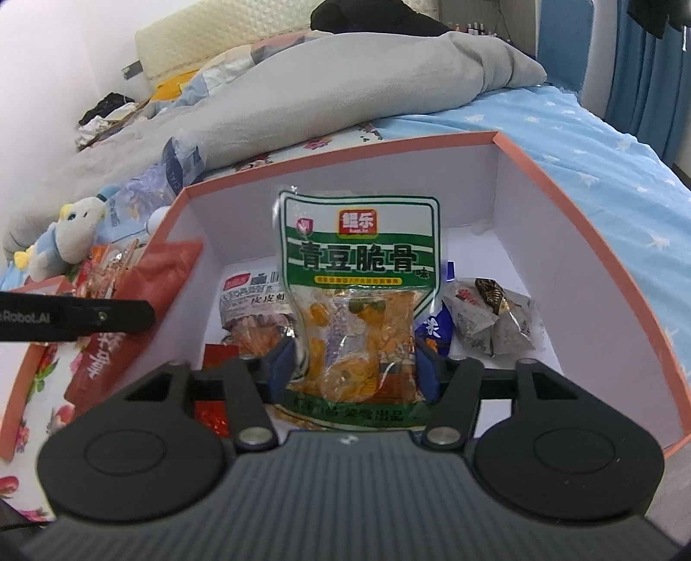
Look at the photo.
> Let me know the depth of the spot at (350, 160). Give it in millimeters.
295 millimeters.
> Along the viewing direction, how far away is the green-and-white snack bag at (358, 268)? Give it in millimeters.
152 millimeters.
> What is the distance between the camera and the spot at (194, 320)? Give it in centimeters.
29.3 centimeters.
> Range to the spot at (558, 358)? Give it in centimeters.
21.7 centimeters.
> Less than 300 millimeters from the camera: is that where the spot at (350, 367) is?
Yes.
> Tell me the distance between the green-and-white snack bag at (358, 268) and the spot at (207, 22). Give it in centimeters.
197.8 centimeters.
